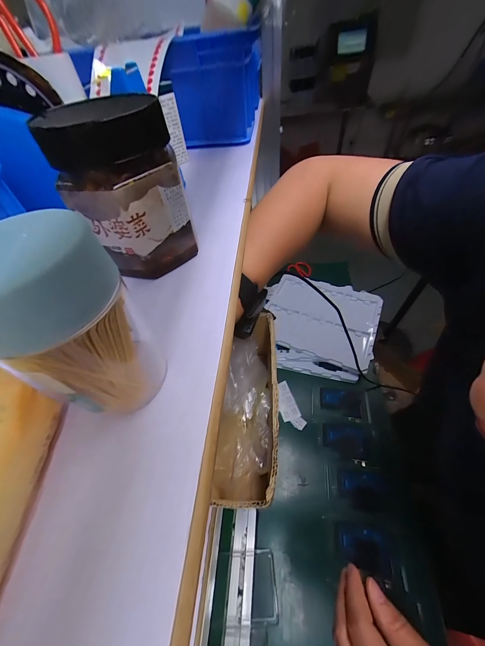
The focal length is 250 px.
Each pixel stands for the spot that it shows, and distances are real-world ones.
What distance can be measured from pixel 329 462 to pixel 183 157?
615 millimetres

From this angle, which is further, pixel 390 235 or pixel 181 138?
pixel 181 138

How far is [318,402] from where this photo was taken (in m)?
0.609

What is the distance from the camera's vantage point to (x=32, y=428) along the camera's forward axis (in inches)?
4.05

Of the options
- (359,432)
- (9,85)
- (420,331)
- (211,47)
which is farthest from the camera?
(420,331)

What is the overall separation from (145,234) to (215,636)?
1.910 ft

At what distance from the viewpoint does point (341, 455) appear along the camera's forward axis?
20.96 inches

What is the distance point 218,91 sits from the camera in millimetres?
327

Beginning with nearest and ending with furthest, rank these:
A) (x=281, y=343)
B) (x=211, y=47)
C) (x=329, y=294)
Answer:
(x=211, y=47), (x=281, y=343), (x=329, y=294)

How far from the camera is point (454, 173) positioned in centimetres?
21.3

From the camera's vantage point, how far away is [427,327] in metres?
1.376

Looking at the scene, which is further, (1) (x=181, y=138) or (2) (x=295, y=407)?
(2) (x=295, y=407)

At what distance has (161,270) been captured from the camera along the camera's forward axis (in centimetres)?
18.3

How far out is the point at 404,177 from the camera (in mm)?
228

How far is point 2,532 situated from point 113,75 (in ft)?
0.907

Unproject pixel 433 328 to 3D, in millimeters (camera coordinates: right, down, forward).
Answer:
(1051, 28, 1366)

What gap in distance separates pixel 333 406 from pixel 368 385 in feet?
0.349

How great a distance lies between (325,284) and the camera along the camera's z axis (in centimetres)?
81.2

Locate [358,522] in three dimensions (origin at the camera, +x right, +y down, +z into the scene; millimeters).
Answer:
(217, 375, 464)

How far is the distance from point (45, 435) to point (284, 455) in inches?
20.83

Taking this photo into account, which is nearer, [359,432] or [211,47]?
[211,47]

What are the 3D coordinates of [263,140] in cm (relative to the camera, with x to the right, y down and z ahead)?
(7.0, -60.7, 82.1)

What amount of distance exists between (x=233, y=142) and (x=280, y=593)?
720 millimetres
